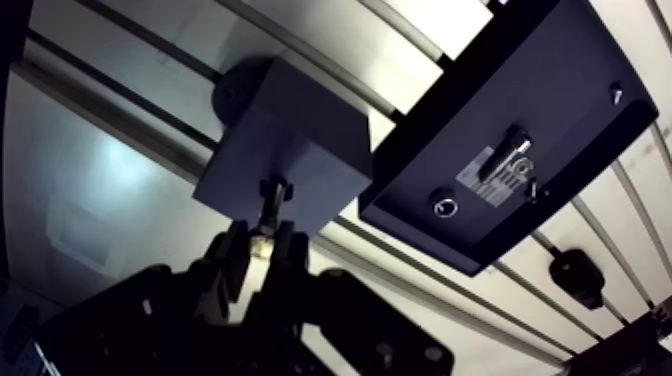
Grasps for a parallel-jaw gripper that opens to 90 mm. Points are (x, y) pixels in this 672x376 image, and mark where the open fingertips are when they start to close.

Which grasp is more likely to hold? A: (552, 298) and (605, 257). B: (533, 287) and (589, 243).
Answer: A

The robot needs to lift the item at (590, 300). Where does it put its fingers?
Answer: [[563, 294], [599, 263]]

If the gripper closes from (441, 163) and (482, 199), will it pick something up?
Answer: No

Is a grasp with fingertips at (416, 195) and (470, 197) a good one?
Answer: Yes

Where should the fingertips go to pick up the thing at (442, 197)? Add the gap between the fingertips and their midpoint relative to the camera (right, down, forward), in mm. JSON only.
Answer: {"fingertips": [[424, 183], [458, 216]], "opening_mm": 47, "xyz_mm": [84, 1, 283]}

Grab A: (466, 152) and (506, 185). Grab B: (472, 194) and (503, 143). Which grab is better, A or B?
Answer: A

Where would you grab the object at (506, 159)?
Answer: [[486, 145], [515, 164]]

